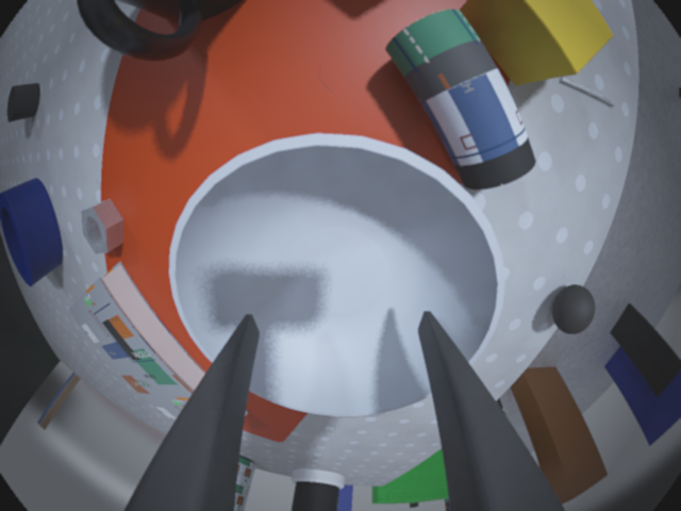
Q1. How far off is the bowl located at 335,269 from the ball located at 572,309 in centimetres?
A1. about 14.3 cm

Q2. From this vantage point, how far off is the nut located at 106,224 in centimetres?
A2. about 10.8 cm

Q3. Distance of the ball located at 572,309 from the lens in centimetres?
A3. about 10.1 cm

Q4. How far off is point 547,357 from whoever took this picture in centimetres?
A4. about 143.1 cm

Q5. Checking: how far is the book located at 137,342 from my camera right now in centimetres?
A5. about 13.9 cm

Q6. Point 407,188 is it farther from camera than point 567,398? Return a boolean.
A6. false

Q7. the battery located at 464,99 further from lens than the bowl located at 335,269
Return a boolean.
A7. false

